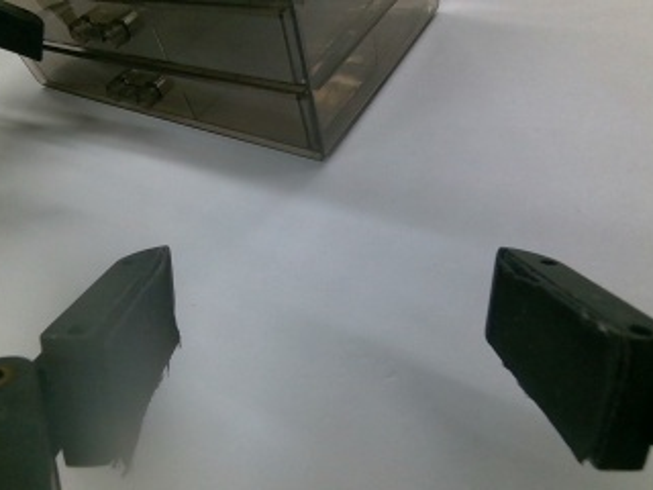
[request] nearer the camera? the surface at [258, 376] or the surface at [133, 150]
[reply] The surface at [258, 376].
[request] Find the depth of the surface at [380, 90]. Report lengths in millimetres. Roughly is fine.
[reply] Approx. 225 millimeters.
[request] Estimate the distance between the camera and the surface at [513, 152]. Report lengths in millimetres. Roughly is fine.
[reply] Approx. 187 millimeters.
